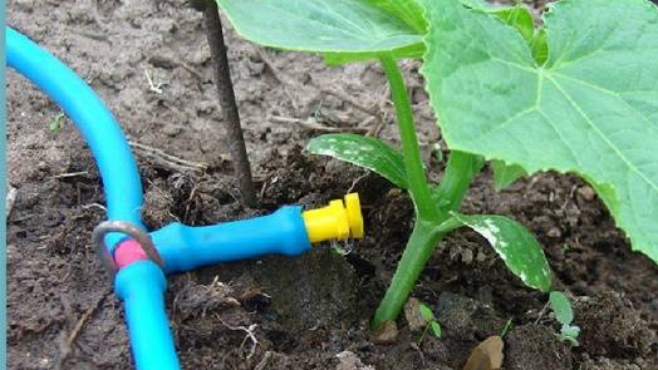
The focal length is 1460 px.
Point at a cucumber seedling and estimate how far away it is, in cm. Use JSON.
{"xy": [538, 111], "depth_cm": 36.8}
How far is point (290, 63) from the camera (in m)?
0.54
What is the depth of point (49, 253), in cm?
43.9
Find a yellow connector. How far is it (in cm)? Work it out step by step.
Position in the image: (335, 220)
Edge pixels: (307, 228), (362, 212)
Apparent span = sqrt((362 - 307)^2 + (228 - 212)^2) = 57 px
Actual span ≈ 1.7 cm
Depth = focal length * actual span / apparent span = 1460 * 1.7 / 57 = 43.5 cm
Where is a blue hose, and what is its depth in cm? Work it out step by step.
Position in the image: (86, 123)
Edge pixels: (10, 28), (143, 228)
Apparent span = sqrt((143 - 10)^2 + (228 - 28)^2) = 240 px
Actual span ≈ 7.6 cm
Depth = focal length * actual span / apparent span = 1460 * 7.6 / 240 = 46.2 cm
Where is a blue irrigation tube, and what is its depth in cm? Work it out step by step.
Position in the image: (231, 240)
Edge pixels: (157, 251), (305, 230)
Apparent span = sqrt((305 - 157)^2 + (251 - 230)^2) = 149 px
Actual span ≈ 4.5 cm
Depth = focal length * actual span / apparent span = 1460 * 4.5 / 149 = 44.1 cm
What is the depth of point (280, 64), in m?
0.54
